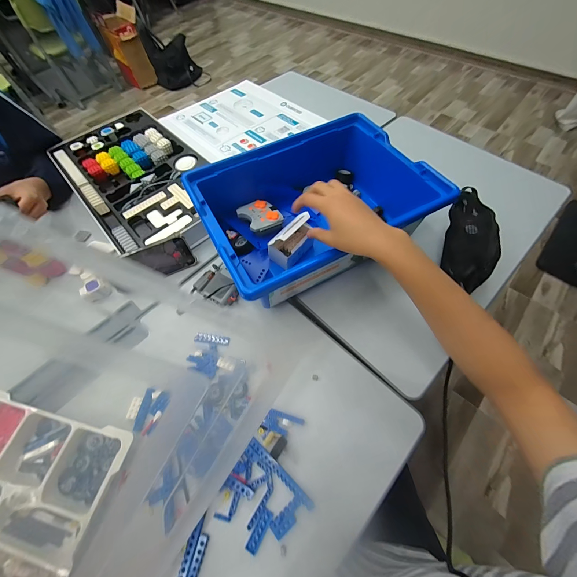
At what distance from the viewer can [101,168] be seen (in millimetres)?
667

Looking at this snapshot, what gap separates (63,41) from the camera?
172.9 centimetres

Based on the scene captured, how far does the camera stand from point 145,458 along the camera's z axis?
0.350 metres

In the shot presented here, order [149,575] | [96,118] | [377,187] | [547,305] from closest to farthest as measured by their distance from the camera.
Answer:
1. [149,575]
2. [377,187]
3. [547,305]
4. [96,118]

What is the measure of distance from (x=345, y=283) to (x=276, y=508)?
37.9 centimetres

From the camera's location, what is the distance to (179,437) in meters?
0.379

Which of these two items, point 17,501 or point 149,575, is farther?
point 17,501

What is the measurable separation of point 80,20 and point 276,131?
2.172 metres

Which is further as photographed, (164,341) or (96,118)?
(96,118)

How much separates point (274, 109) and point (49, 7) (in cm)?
199.8

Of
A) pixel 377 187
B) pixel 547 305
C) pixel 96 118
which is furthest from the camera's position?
pixel 96 118

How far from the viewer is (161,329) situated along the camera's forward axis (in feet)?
1.574

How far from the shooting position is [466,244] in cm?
44.8

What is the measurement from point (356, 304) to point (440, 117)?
6.990 ft

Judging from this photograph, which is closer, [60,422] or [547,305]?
[60,422]

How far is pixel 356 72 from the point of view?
214.8 centimetres

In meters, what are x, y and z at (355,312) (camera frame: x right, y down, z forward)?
(0.135, 0.048, 0.514)

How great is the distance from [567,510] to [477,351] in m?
0.140

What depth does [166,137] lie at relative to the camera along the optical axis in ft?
2.292

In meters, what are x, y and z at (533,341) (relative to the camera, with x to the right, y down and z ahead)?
(0.982, 0.211, 1.012)

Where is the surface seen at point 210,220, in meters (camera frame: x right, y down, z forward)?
(-0.133, -0.115, 0.431)

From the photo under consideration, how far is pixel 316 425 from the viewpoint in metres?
0.397

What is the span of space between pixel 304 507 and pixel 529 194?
0.802 m
